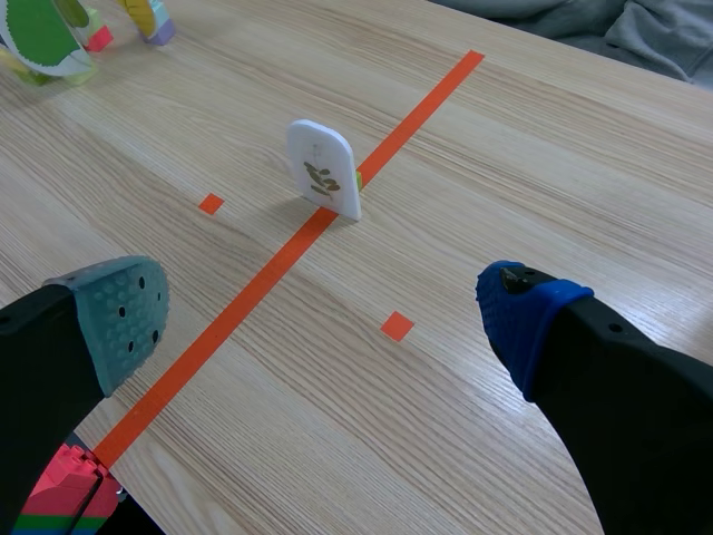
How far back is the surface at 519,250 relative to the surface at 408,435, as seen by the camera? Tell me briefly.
The gap is 0.07 m.

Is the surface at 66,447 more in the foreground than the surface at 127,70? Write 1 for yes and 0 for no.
1

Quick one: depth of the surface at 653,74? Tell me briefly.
It's roughly 0.46 m from the lens.

